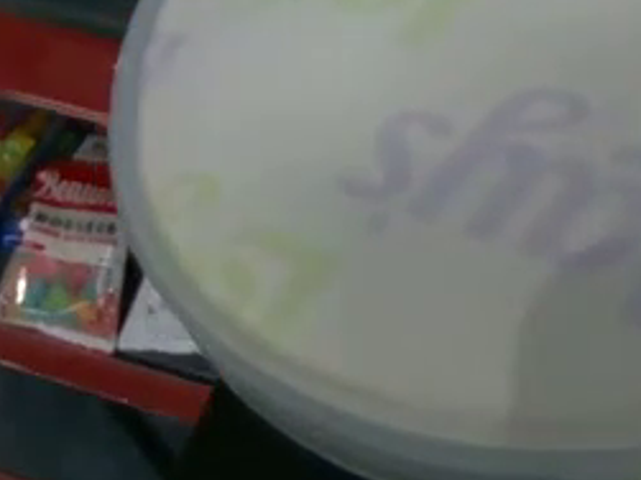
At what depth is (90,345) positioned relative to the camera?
0.78 metres

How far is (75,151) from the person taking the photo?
0.87 m

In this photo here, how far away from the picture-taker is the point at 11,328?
2.625 ft

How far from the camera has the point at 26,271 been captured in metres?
0.81

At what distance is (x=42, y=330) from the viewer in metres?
0.79

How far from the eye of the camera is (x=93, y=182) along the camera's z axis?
0.82 meters

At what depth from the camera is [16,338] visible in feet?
2.63

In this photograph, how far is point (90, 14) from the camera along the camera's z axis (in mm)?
397

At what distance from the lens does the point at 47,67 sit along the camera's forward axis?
0.40 m
